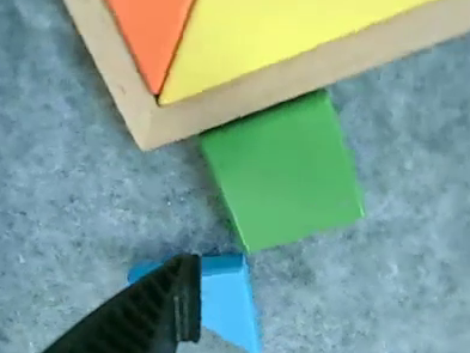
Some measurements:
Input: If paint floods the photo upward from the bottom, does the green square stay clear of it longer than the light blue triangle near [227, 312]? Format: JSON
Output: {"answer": "yes"}
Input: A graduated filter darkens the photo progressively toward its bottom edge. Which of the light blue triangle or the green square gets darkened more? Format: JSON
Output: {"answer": "the light blue triangle"}
